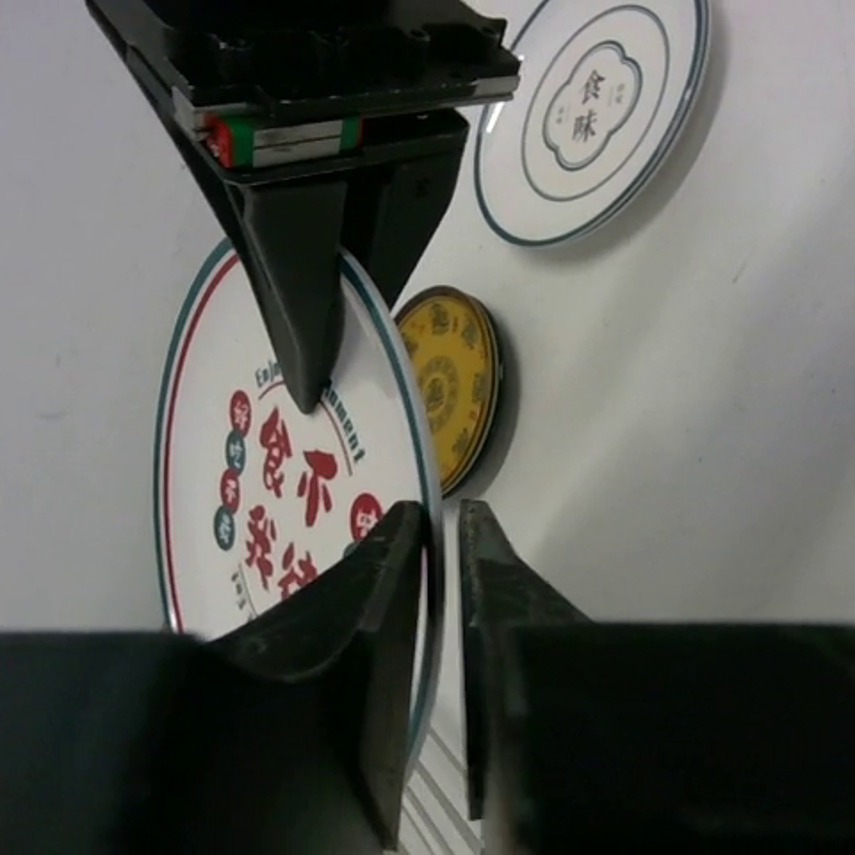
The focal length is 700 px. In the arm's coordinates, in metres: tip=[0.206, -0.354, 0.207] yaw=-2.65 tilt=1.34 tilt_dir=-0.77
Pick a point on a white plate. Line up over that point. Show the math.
White plate: at (592, 123)
Spot straight below the gripper: (852, 559)
Error right in the picture: about -0.107 m
Error up in the picture: about 0.273 m
Picture right, in the arm's axes = (cos(yaw), sin(yaw)) = (cos(-2.65), sin(-2.65)) = (-0.882, -0.472)
Picture up, in the arm's axes = (-sin(yaw), cos(yaw)) = (0.472, -0.882)
Move = error right * picture right + error up * picture up = -0.107 * (-0.882, -0.472) + 0.273 * (0.472, -0.882) = (0.223, -0.190) m
New position = tip + move = (0.206, -0.354) + (0.223, -0.190) = (0.429, -0.544) m
Distance to move = sqrt(0.223^2 + (-0.190)^2) = 0.293 m
Lined up already (within 0.02 m)? 0.293 >= 0.02, so no
